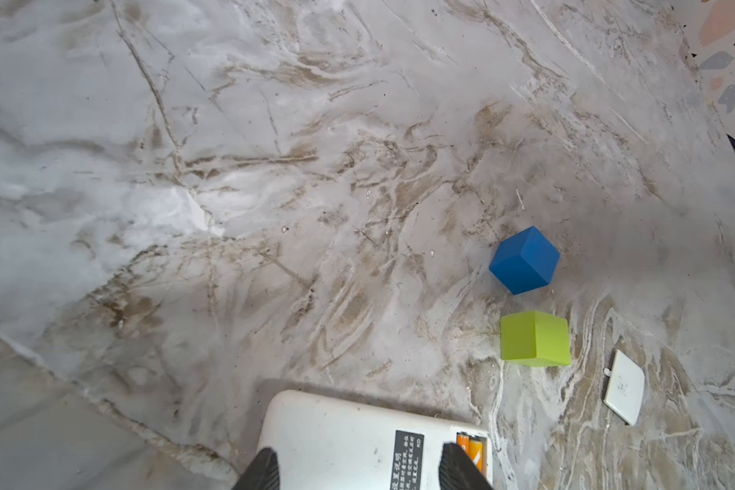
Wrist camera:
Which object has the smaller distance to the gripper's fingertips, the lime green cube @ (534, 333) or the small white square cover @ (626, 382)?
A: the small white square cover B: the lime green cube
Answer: B
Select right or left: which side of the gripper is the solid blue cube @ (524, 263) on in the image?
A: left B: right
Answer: B
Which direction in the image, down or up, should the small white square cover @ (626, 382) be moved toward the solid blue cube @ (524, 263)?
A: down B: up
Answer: B
